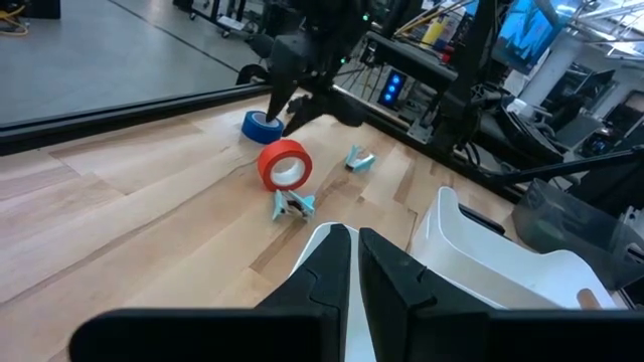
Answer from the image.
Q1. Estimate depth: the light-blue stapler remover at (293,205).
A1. 37.2 cm

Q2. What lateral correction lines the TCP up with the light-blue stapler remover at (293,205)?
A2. 4.7 cm to the left

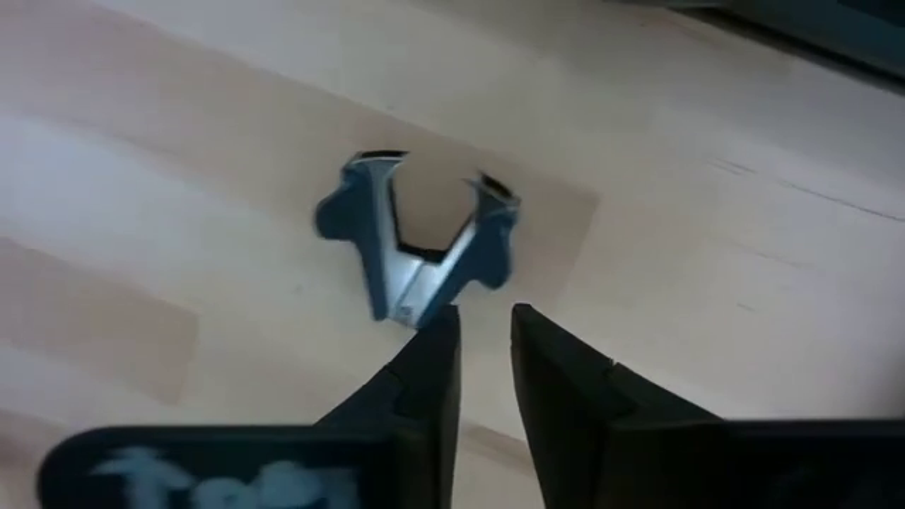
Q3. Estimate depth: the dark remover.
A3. 13.6 cm

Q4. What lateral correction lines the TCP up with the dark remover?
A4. 2.0 cm to the left

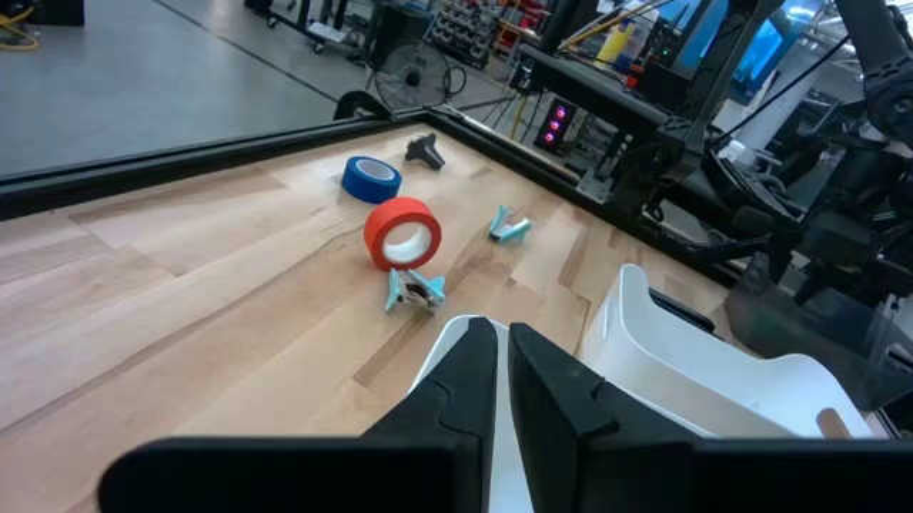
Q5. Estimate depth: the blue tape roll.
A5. 47.3 cm

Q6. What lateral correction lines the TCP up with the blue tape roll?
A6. 10.1 cm to the left

